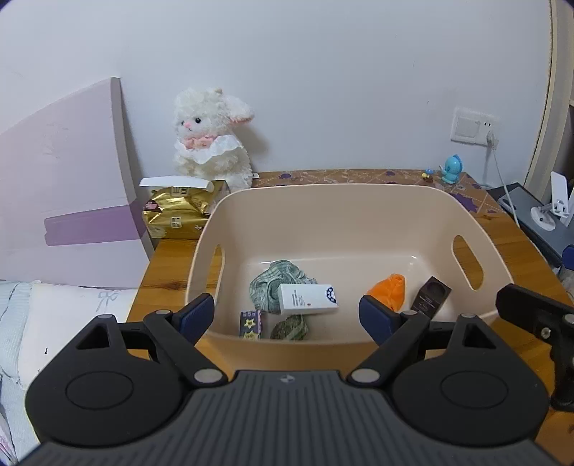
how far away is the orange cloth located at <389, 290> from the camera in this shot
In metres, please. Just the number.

0.292

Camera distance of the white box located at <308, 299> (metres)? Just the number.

0.258

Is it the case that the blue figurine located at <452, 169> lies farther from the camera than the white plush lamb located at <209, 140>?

yes

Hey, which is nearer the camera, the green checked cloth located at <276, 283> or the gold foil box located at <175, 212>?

green checked cloth

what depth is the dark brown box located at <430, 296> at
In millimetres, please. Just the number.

260

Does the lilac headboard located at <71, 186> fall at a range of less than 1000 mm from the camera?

yes

